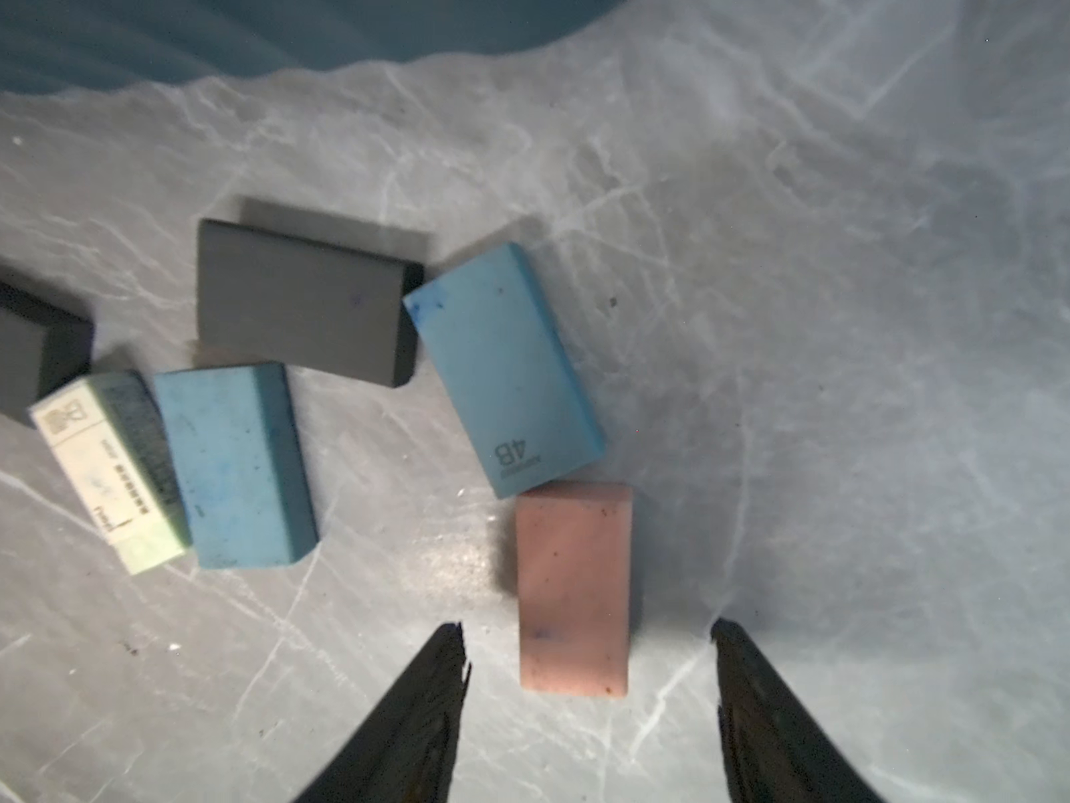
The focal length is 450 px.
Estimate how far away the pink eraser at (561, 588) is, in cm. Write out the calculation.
True size ≈ 2.5 cm
Edge pixels: (516, 588), (631, 590)
Size in the image = sqrt((631 - 516)^2 + (590 - 588)^2) = 115 px
Depth = focal length * true size / size in the image = 450 * 2.5 / 115 = 9.8 cm
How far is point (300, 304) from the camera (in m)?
0.093
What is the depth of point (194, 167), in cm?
10.0
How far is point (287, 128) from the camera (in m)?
0.096
